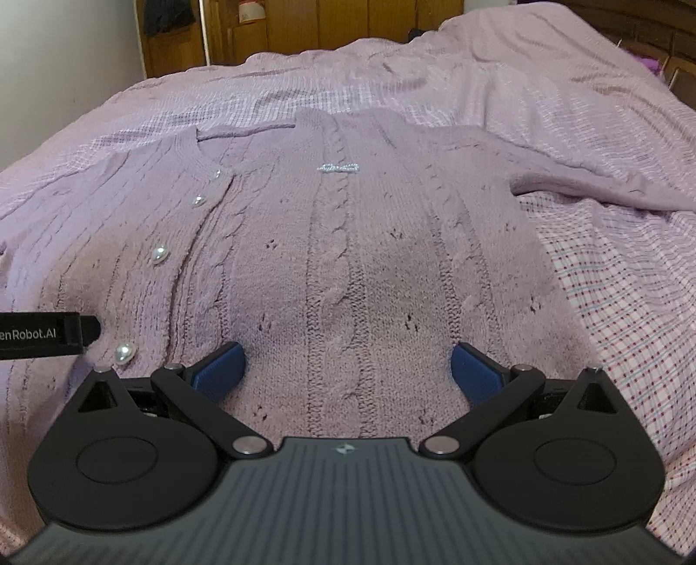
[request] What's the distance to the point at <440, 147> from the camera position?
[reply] Approximately 29.4 cm.
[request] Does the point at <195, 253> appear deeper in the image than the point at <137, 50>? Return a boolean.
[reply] False
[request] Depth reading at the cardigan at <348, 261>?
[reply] Approximately 17.3 cm.
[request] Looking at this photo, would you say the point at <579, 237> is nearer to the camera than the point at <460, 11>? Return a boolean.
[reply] True
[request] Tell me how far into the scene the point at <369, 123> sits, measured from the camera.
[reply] Approximately 34.7 cm.
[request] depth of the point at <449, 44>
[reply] Approximately 104.3 cm.
